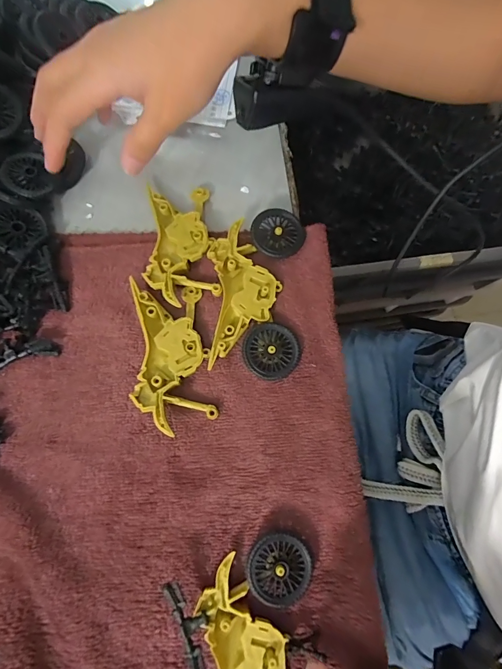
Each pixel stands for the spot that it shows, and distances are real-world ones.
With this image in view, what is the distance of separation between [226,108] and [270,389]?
0.787ft

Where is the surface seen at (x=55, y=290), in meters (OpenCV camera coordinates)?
(-0.135, -0.031, 0.241)

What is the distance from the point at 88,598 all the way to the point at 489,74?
42.1 cm

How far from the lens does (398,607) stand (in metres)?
0.327

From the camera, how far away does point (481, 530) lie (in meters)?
0.260

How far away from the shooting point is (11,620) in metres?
0.193

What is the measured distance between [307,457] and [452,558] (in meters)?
0.215

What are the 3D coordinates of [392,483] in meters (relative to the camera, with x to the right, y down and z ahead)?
(0.141, 0.149, 0.349)

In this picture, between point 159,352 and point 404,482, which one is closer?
point 159,352

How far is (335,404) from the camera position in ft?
0.757

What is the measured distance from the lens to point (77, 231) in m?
0.267

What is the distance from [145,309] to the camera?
0.779 feet

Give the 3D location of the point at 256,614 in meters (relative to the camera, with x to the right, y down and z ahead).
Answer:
(0.003, 0.159, 0.198)

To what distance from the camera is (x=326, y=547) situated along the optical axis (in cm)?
21.1

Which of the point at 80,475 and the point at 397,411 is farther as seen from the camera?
the point at 397,411

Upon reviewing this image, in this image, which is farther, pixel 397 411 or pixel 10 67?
pixel 397 411

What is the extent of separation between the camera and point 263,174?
11.14 inches

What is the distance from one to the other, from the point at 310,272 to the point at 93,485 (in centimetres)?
20.0

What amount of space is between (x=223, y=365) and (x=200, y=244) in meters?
0.088

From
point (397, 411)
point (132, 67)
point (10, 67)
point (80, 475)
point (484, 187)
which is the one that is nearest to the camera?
point (132, 67)

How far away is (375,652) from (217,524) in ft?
0.369

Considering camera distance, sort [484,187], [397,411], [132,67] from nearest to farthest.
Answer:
[132,67] → [397,411] → [484,187]

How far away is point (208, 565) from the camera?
20.8cm
